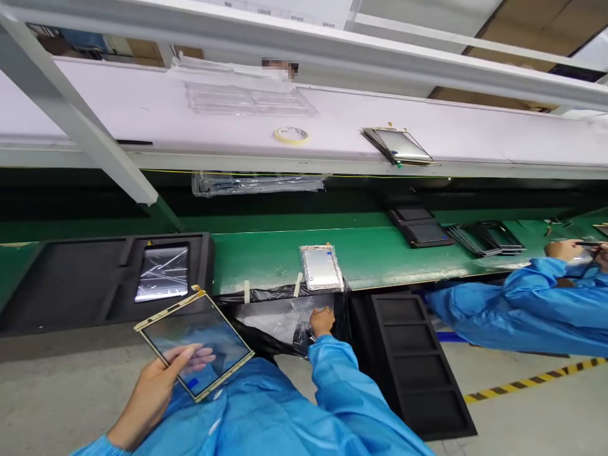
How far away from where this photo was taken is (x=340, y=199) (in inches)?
55.69

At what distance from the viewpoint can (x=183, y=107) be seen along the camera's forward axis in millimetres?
467

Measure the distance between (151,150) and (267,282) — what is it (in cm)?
60.1

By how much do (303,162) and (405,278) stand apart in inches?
28.63

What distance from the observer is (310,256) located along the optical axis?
0.80m

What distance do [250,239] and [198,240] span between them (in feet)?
0.74

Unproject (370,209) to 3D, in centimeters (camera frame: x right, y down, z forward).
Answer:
(50.0, -18.7, 150.5)

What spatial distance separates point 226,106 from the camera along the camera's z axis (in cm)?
53.1

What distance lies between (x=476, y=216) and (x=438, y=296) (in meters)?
0.65

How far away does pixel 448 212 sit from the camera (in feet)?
3.78

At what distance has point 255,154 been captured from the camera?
438 millimetres

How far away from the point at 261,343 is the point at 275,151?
88.7 centimetres

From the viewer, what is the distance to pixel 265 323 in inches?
35.37

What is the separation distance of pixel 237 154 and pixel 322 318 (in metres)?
0.66

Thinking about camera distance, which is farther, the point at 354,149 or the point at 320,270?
the point at 320,270

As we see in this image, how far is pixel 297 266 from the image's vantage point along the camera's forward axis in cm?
77.4

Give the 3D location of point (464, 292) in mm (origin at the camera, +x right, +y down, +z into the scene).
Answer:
(856, 456, 1109)

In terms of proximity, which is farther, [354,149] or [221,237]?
[221,237]

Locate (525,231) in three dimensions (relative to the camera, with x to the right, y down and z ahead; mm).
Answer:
(1295, 29, 1219)

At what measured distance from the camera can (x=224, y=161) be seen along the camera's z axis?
0.42m
